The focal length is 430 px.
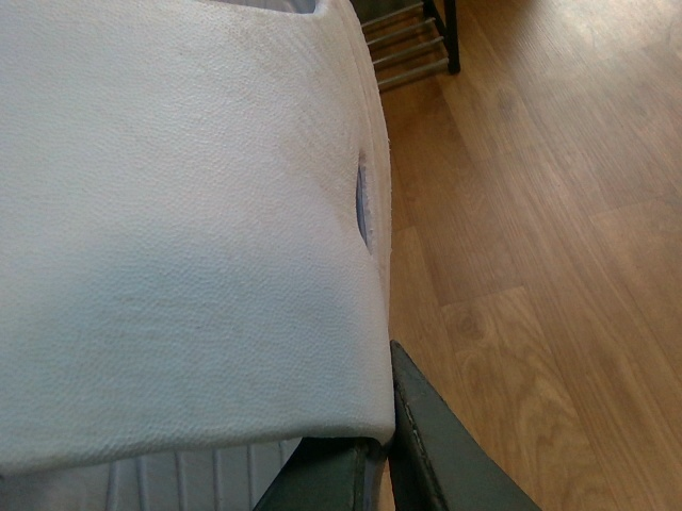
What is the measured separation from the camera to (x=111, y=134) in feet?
0.199

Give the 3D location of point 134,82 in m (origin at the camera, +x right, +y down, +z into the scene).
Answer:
(-0.031, -0.027, 0.064)

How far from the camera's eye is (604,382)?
453 mm

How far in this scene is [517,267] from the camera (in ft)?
1.775

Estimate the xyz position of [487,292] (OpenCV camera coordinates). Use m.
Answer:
(0.185, 0.040, 0.538)

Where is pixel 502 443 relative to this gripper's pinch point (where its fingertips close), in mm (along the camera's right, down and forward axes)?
(166, 176, 355)

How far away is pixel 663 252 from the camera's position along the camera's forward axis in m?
0.497

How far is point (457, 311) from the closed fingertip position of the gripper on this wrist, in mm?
462

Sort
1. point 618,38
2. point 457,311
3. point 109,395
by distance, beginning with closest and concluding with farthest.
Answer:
1. point 109,395
2. point 457,311
3. point 618,38

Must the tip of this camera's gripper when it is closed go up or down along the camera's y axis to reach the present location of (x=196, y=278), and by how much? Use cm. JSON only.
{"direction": "up", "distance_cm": 2.0}

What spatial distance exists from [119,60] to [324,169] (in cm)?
3.6

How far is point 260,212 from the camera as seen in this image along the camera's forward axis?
63mm

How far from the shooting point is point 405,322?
0.551 meters

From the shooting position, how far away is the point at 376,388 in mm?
72

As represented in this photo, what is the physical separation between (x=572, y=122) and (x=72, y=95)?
0.691 meters

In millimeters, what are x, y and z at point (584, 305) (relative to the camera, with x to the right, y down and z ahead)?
(286, 52, 496)

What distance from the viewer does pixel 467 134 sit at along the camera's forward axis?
2.167 ft

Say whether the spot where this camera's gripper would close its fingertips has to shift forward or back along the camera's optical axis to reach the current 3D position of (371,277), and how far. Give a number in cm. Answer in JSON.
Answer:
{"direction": "back", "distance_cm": 2.3}

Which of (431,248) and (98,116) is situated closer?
(98,116)

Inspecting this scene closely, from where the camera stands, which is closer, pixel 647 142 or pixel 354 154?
pixel 354 154

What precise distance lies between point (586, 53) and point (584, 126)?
0.154m

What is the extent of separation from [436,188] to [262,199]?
59.6 cm

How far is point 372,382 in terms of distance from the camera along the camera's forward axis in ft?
0.236

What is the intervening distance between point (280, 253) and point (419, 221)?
568 mm

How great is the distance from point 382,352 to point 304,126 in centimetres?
4.3

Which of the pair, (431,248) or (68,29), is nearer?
(68,29)

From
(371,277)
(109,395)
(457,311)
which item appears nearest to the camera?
(109,395)
